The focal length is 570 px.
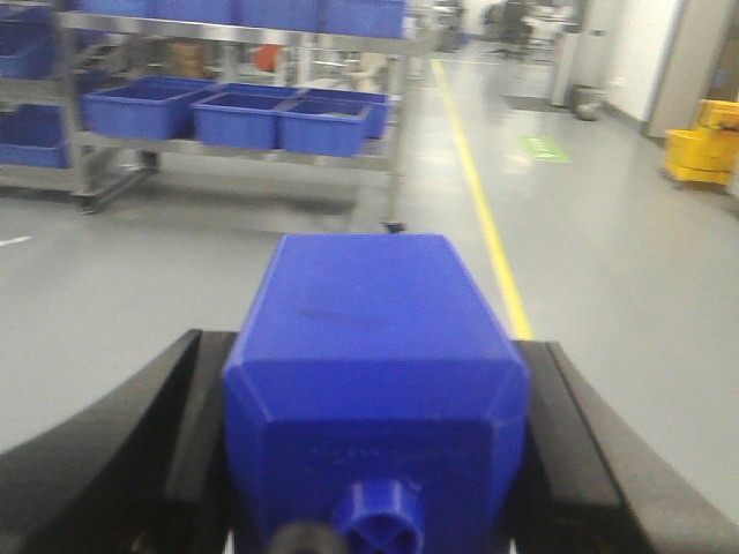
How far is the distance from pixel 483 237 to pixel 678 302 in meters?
0.845

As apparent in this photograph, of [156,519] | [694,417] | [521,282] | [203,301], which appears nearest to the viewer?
[156,519]

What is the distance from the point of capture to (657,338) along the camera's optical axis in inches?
78.24

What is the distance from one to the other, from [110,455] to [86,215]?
262.7 cm

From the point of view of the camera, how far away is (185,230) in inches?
96.00

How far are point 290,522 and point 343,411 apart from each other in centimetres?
1.9

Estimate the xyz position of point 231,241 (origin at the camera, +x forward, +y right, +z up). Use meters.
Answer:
(2.400, -0.524, 0.047)

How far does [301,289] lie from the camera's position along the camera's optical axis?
10.1 centimetres

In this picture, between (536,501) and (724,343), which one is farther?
(724,343)

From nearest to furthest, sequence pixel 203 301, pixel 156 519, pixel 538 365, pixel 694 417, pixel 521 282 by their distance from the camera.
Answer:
1. pixel 156 519
2. pixel 538 365
3. pixel 694 417
4. pixel 203 301
5. pixel 521 282

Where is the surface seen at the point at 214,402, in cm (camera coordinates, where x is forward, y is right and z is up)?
(9.3, -2.3, -2.4)

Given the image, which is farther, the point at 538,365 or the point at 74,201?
the point at 74,201

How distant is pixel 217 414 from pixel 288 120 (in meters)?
2.100

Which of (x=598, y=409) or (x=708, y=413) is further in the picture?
(x=708, y=413)

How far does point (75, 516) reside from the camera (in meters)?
0.061

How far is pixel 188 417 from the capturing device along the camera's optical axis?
9.1 cm

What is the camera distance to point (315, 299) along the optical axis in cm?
9.7

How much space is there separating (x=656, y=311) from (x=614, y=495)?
2.378 meters

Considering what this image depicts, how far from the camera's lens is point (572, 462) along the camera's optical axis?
0.257 ft

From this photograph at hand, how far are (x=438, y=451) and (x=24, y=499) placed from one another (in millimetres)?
49

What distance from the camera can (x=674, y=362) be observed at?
187.0 centimetres

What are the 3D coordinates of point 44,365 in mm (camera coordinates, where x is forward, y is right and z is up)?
(1661, -902, -326)

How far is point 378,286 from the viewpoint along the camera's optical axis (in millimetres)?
103
